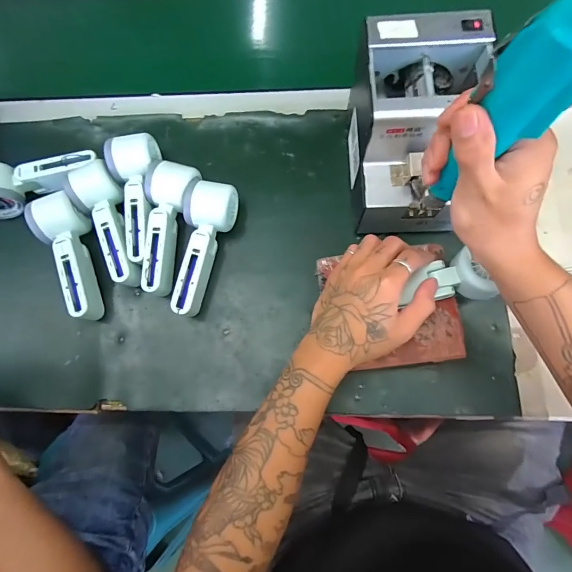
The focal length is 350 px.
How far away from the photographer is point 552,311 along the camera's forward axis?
0.279 meters

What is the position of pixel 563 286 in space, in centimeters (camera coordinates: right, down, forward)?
(21.6, 0.0, 27.2)

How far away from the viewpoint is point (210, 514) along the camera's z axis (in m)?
0.316

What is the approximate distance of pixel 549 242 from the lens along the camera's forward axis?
43.1 cm

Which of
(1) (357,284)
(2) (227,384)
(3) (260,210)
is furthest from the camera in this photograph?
(3) (260,210)

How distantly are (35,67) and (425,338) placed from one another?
136.9 cm

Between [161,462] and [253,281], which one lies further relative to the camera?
[161,462]

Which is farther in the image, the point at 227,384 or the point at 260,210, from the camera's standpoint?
the point at 260,210

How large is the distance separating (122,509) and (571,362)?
0.643 meters

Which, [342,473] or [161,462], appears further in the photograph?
[161,462]

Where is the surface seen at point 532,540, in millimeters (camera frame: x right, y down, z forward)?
(708, 731, 998)

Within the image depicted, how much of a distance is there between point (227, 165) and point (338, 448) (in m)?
0.469

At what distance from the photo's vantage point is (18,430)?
653 mm

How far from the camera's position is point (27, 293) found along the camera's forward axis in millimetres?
509

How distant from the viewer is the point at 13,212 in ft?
1.577

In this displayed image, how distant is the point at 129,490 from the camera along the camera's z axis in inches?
22.72

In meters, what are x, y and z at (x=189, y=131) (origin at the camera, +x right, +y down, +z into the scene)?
(-0.139, -0.221, 0.502)

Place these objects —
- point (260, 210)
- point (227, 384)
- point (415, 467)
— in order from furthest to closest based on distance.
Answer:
point (415, 467) > point (260, 210) > point (227, 384)

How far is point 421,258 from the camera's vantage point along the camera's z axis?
357 millimetres

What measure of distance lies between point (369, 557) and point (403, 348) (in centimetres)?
21.5

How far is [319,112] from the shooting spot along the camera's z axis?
49.4 cm

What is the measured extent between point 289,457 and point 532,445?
0.387 m

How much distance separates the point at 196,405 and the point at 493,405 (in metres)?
0.341
